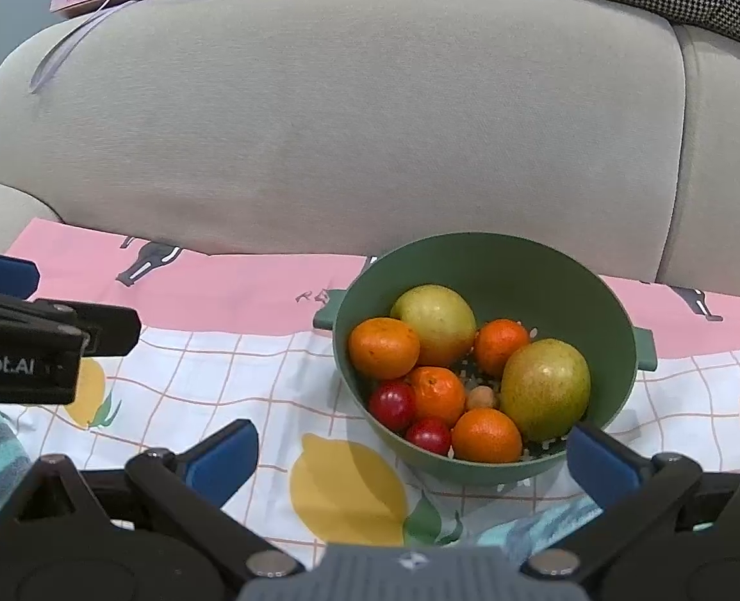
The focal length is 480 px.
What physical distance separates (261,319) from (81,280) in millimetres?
220

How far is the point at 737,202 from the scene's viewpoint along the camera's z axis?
0.385m

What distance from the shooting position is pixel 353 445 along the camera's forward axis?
315 millimetres

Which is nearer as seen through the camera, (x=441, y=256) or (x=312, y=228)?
(x=441, y=256)

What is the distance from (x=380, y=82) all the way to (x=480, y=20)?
0.114 m

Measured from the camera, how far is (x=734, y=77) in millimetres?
350

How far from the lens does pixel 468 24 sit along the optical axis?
394 mm

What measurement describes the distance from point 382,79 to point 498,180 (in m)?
0.146

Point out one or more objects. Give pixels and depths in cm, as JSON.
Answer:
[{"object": "grey sofa backrest", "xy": [358, 123], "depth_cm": 43.6}, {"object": "green bowl", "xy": [563, 271], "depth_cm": 33.9}]

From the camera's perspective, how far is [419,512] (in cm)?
27.8

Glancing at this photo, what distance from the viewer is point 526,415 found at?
0.955 feet

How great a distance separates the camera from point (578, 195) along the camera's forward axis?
0.421m

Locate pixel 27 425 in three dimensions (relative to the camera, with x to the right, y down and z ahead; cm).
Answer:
(-27.8, 9.6, 30.5)

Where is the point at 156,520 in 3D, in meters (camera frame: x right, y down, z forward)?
(-0.039, 0.039, 0.074)

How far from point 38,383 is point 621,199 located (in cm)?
46.7

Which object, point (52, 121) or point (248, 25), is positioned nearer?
point (248, 25)

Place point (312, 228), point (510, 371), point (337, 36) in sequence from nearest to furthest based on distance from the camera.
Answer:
point (510, 371), point (337, 36), point (312, 228)

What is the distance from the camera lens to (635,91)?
379mm
